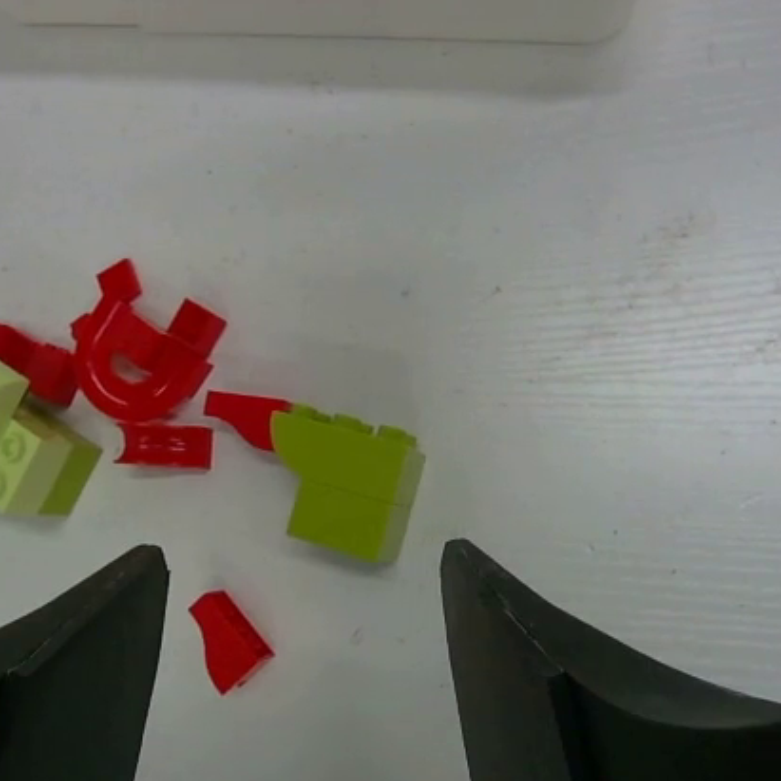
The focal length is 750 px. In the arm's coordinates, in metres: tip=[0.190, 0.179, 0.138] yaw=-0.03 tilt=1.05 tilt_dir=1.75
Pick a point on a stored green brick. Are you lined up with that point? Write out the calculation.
Stored green brick: pixel (339, 521)
Going straight down, the gripper lands at: (431, 562)
Gap right in the picture ~ -0.023 m
Gap up in the picture ~ 0.013 m
Picture right, in the arm's axes = (cos(yaw), sin(yaw)) = (cos(-0.03), sin(-0.03)) = (1.000, -0.030)
Picture up, in the arm's axes = (-sin(yaw), cos(yaw)) = (0.030, 1.000)
Move = gap right * picture right + gap up * picture up = -0.023 * (1.000, -0.030) + 0.013 * (0.030, 1.000) = (-0.023, 0.014) m
Goal = tip + move = (0.190, 0.179) + (-0.023, 0.014) = (0.167, 0.193) m
Length of the move = sqrt((-0.023)**2 + 0.014**2) = 0.027 m
Lined up (within 0.02 m)? 0.027 >= 0.02, so no
